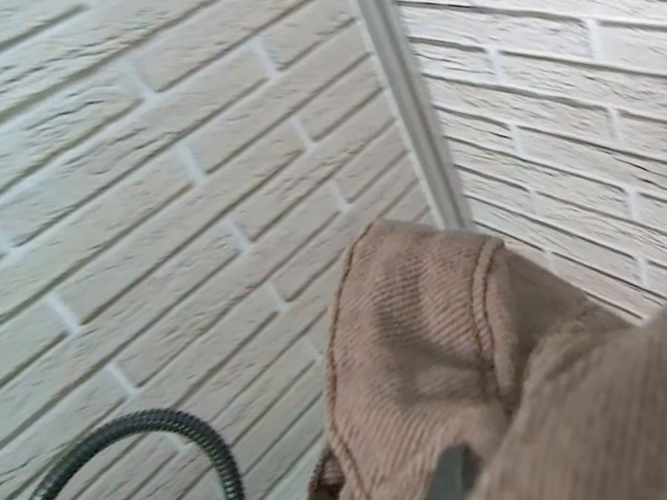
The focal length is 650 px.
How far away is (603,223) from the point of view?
66.8 cm

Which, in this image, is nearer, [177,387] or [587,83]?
[587,83]

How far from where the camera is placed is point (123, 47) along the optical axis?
66.9 cm

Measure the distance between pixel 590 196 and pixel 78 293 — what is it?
50.4 centimetres

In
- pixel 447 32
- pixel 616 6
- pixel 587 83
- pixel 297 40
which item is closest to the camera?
pixel 616 6

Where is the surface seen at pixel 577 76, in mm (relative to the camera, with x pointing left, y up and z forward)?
(-227, 151, 570)

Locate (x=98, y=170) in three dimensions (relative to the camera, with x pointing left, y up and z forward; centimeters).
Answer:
(20.6, 7.6, 68.9)

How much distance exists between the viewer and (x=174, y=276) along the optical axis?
76.5cm

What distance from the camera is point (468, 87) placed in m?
0.706

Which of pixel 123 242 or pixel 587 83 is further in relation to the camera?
pixel 123 242

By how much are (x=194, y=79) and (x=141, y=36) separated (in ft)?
0.204

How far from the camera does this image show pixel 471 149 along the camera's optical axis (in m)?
0.774

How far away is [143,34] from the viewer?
674 millimetres

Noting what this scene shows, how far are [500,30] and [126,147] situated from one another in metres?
0.375

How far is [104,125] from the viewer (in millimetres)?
682

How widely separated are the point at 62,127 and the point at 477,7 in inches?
15.30

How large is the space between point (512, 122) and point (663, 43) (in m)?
0.230

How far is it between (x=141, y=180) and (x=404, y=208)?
351 mm

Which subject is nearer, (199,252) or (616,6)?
(616,6)

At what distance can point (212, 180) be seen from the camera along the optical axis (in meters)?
0.757

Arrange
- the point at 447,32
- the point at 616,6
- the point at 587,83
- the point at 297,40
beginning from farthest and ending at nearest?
the point at 297,40, the point at 447,32, the point at 587,83, the point at 616,6

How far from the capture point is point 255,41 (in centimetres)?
73.8

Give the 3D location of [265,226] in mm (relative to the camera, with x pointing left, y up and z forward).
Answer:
(70, 30, 810)
